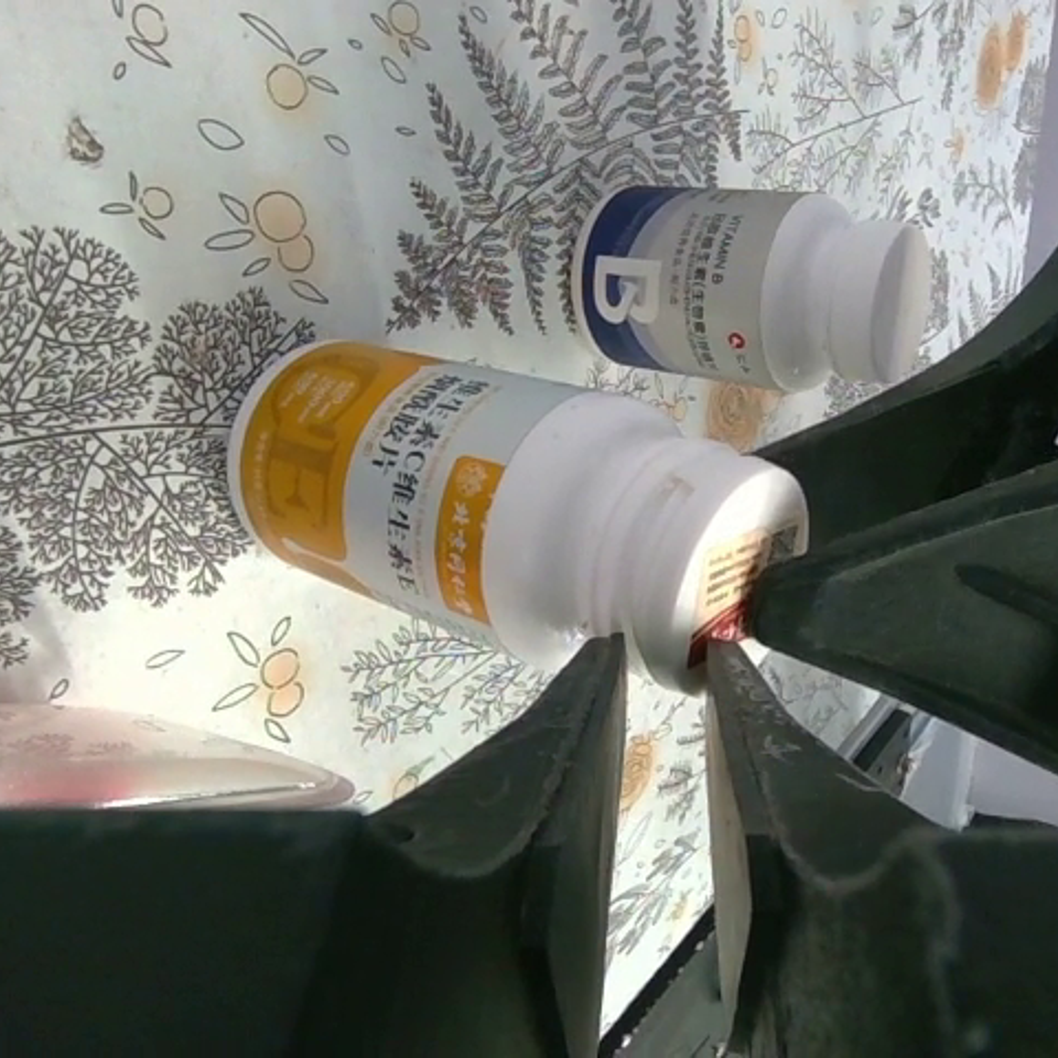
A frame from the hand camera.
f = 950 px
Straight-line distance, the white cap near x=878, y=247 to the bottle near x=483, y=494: 0.122 m.
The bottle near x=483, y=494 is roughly 0.045 m across.
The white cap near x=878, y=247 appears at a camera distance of 0.221 m.
